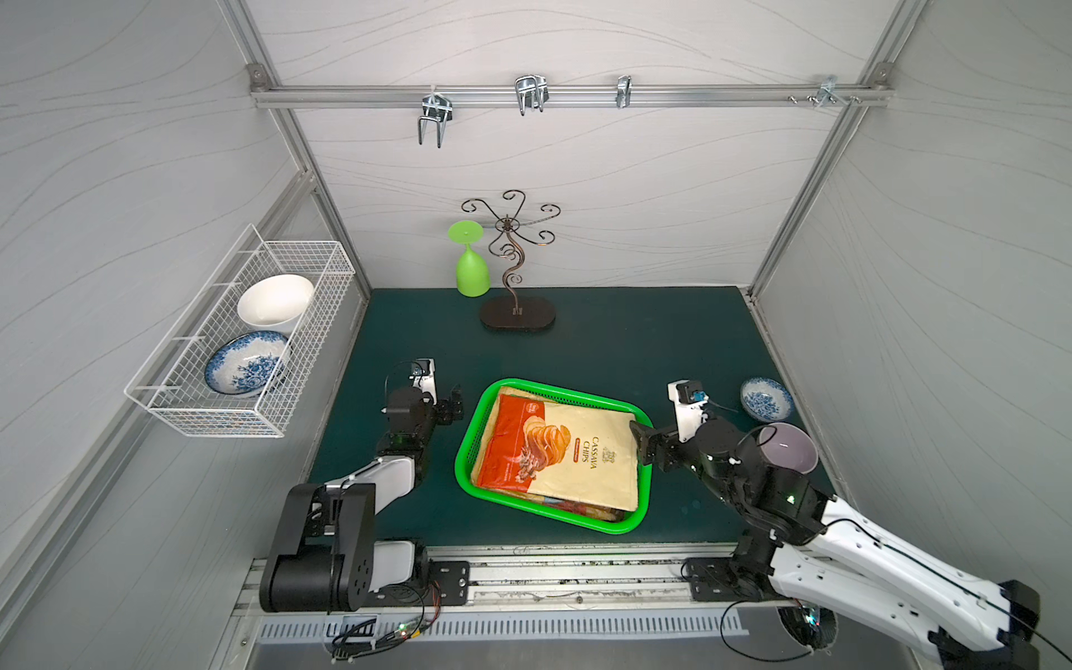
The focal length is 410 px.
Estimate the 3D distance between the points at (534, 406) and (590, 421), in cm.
12.0
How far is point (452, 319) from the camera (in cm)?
118.2
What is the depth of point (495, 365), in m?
1.06
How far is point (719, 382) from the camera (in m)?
0.97
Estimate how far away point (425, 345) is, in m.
1.13
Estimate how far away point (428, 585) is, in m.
0.74
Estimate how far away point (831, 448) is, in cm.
98.0
